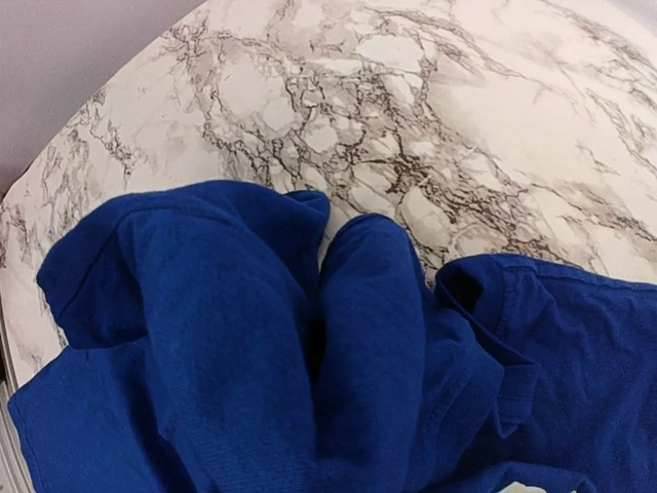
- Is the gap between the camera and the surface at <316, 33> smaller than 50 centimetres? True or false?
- True.
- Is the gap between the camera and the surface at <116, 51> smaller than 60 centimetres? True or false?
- True.
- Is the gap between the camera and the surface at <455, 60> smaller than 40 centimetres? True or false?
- True.
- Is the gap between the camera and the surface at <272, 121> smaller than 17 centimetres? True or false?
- False.
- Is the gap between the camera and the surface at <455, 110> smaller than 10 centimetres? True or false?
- False.
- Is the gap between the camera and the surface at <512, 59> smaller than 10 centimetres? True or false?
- False.
